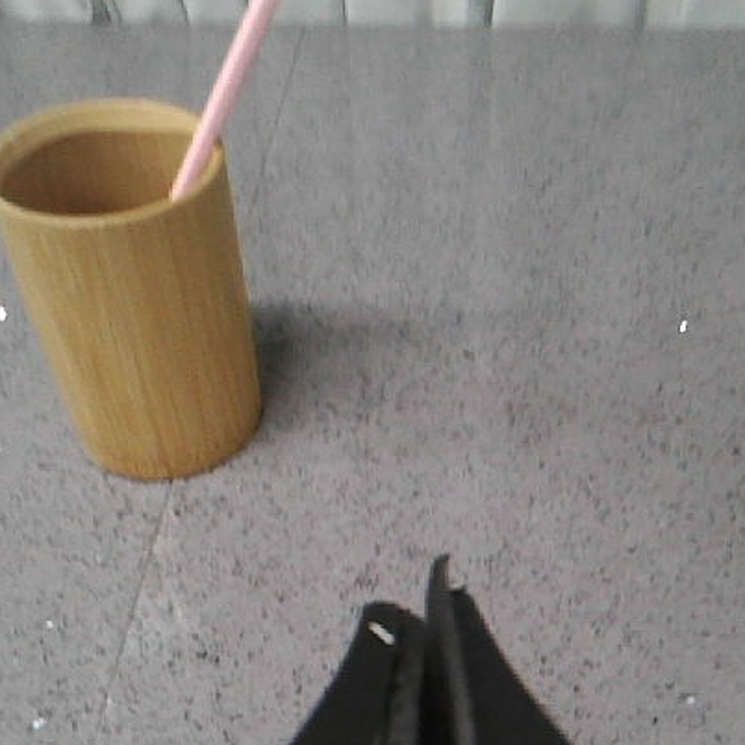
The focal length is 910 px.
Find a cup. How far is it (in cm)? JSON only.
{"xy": [132, 278], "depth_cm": 30.5}
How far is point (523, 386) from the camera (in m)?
0.419
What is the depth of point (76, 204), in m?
0.357
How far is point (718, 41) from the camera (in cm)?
65.6
